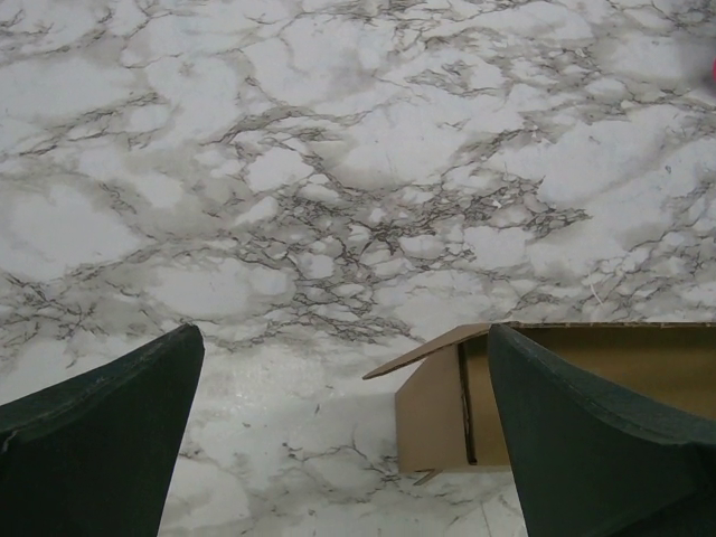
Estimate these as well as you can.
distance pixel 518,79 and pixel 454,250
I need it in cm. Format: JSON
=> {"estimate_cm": 19.8}
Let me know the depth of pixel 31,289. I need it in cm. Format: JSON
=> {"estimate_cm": 39.0}
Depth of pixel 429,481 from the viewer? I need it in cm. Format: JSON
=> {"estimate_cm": 37.3}
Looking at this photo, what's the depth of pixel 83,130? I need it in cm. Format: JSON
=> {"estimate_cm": 43.1}
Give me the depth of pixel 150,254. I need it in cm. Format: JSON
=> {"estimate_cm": 40.5}
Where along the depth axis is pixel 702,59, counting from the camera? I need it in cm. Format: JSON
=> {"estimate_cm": 51.4}
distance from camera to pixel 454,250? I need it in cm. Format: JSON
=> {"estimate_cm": 42.8}
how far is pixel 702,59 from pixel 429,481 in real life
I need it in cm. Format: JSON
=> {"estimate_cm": 52.3}
